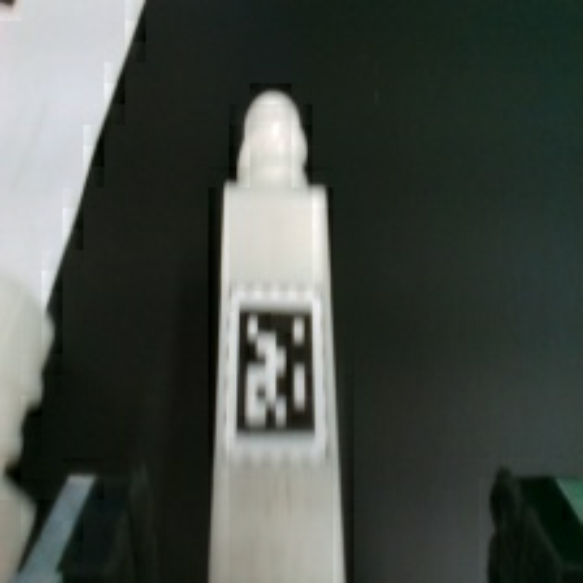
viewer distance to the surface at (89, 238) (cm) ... 14.2
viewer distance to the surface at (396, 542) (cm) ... 12.5
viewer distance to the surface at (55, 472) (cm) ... 12.1
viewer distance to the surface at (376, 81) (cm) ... 17.5
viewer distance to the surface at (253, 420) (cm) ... 9.8
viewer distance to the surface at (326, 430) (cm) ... 9.9
